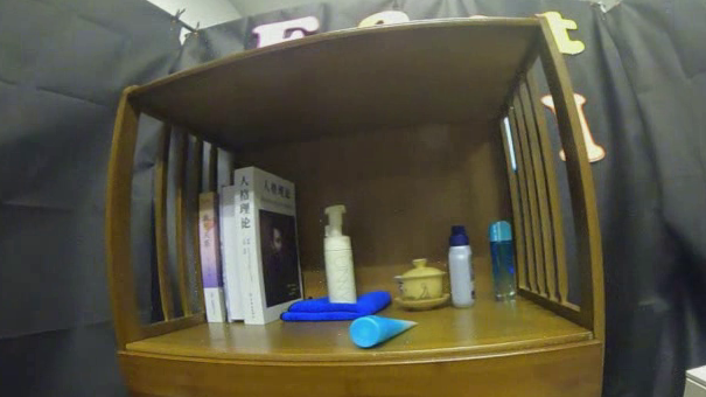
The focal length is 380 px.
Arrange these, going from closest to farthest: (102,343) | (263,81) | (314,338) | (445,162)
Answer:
(314,338) < (263,81) < (445,162) < (102,343)

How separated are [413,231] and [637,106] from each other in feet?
3.425

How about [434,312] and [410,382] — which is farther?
[434,312]

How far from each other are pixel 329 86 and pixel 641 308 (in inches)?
47.15

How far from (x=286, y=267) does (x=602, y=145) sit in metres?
1.115

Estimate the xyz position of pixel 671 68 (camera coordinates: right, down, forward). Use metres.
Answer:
(1.004, -0.570, 0.868)

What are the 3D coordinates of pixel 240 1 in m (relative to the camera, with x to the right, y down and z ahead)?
(-0.866, -1.697, 2.388)

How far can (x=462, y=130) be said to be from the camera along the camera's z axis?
71.1 centimetres

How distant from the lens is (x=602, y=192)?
3.505 ft

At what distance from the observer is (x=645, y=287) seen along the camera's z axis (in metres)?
0.937

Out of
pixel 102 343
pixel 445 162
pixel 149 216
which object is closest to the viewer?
pixel 445 162

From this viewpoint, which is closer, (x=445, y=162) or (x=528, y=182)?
(x=528, y=182)

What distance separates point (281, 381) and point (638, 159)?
1285mm

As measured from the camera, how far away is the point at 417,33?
40.5 centimetres

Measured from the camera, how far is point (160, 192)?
1.708 feet

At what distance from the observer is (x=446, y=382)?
0.943 ft

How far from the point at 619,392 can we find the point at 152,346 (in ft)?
4.557

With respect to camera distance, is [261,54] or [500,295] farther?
[500,295]

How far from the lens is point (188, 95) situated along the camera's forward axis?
1.661 feet

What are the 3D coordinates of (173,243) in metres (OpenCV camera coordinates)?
(-0.293, 0.071, 0.569)

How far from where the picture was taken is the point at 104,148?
101.3cm

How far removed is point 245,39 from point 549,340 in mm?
1674

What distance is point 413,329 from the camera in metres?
0.409
